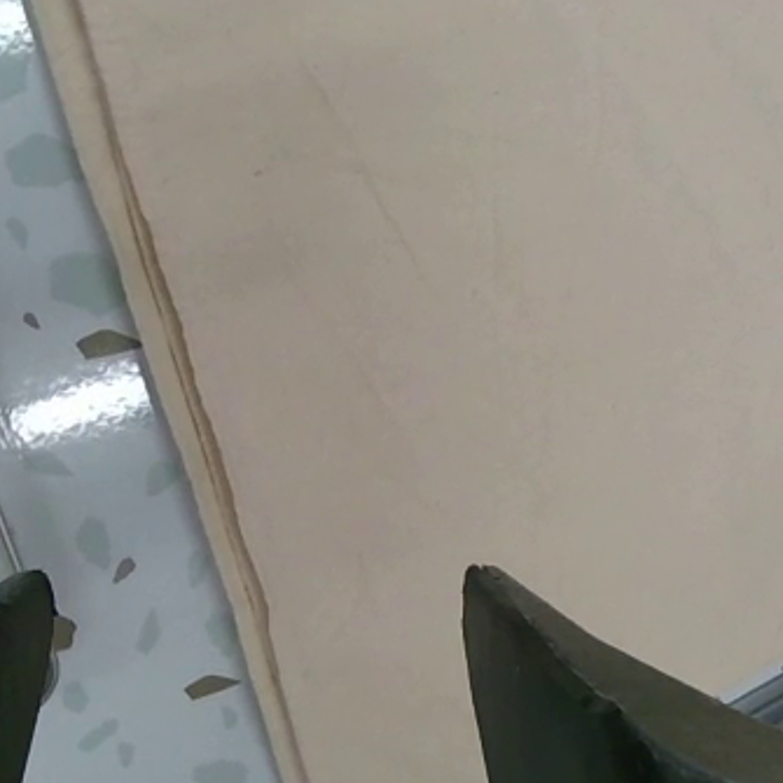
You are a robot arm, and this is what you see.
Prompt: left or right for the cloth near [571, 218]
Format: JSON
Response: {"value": "right"}

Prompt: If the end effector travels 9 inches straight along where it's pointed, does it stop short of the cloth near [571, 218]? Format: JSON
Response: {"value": false}

